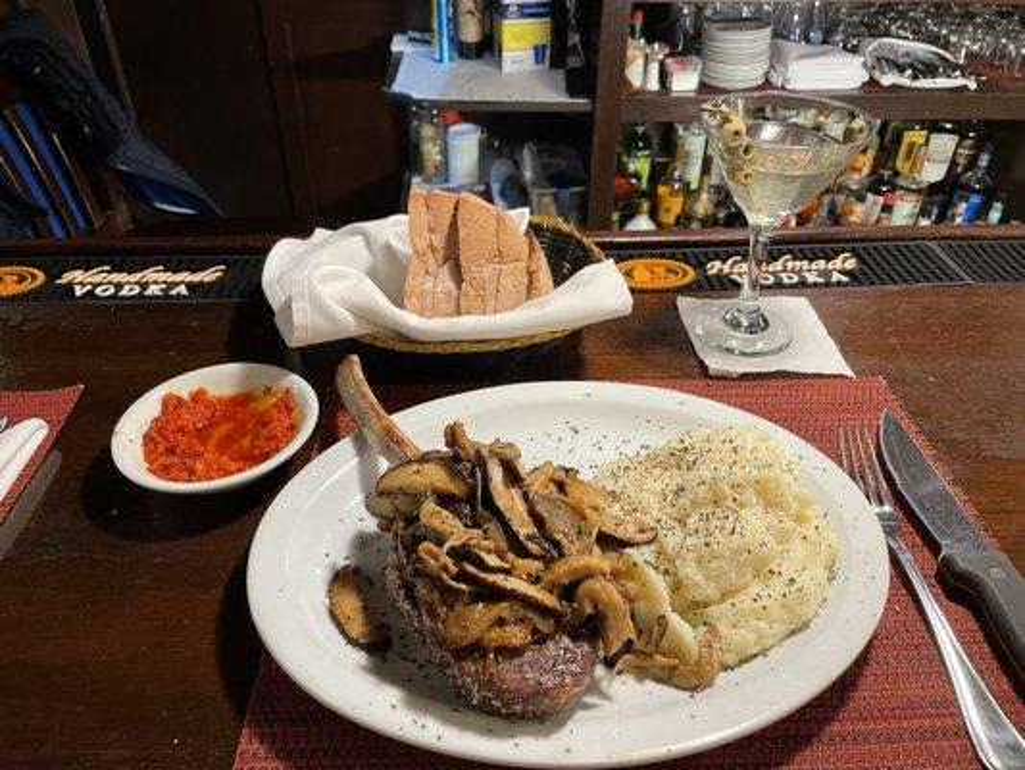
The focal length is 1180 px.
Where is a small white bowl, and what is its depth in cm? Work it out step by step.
Location: (214, 384)
Edges: (110, 453), (312, 391)
Span in the image = √((312 - 110)² + (453 - 391)²) = 211 px
Real span ≈ 13.1 cm
Distance = focal length · real span / span in the image = 1180 · 13.1 / 211 = 73.3 cm
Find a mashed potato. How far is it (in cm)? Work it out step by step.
Location: (729, 534)
Edges: (664, 445), (799, 628)
Span in the image = √((799 - 664)² + (628 - 445)²) = 227 px
Real span ≈ 12.2 cm
Distance = focal length · real span / span in the image = 1180 · 12.2 / 227 = 63.4 cm
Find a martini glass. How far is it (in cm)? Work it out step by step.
Location: (772, 191)
Edges: (731, 351), (795, 97)
Span in the image = √((795 - 731)² + (351 - 97)²) = 262 px
Real span ≈ 18.4 cm
Distance = focal length · real span / span in the image = 1180 · 18.4 / 262 = 82.9 cm
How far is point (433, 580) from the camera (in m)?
0.576
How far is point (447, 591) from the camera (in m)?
0.573
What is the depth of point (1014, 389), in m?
0.788
